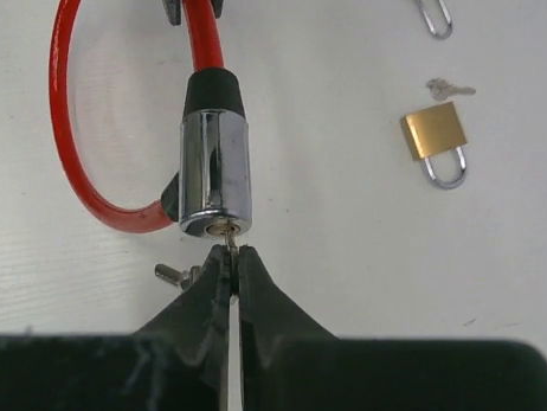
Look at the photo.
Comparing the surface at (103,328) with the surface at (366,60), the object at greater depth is the surface at (366,60).
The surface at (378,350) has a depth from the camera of 3.5 centimeters.
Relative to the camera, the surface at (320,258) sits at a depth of 37.9 centimeters.
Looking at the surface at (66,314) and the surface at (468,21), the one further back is the surface at (468,21).
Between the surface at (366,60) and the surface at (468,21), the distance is 11.1 centimeters.
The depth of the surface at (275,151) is 38.1 centimeters.
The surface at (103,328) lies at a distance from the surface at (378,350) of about 34.0 centimeters.
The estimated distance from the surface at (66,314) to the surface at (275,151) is 20.5 centimeters.
